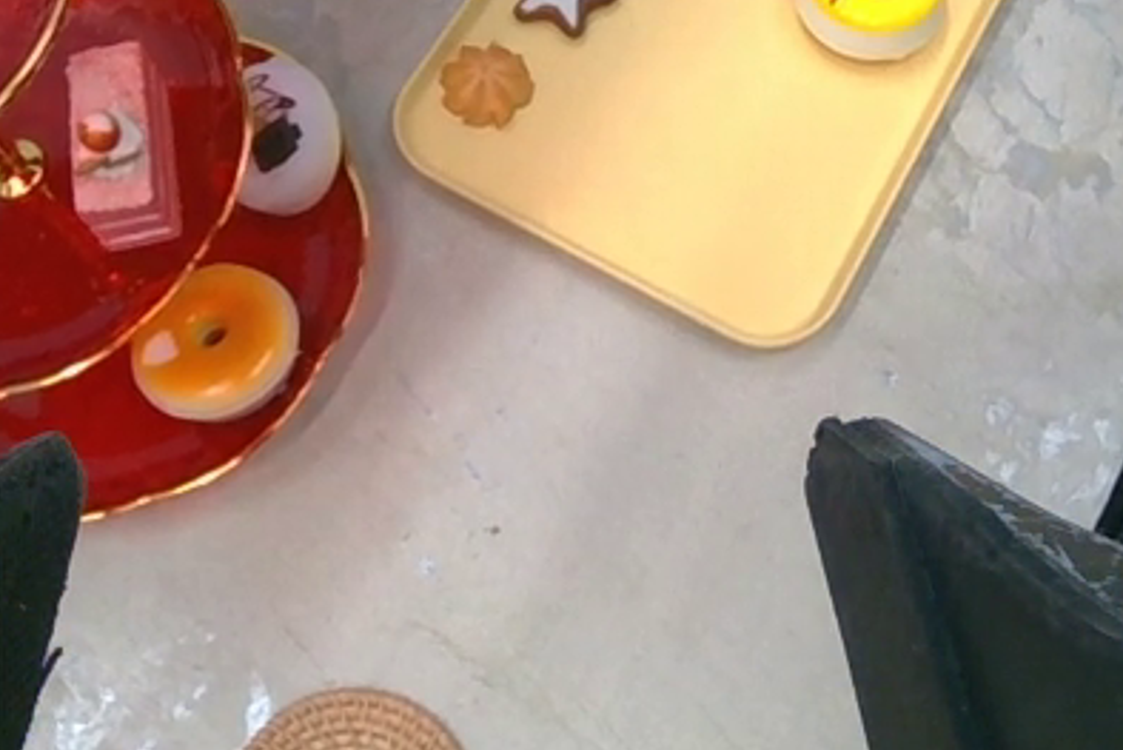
- If you cropped rows off the top of the photo one at a time, which of the white pastry or the glazed donut would disappear first?
- the white pastry
- If this photo were printed and then turned round through a half circle, which side would the white pastry be on, right or left?
- right
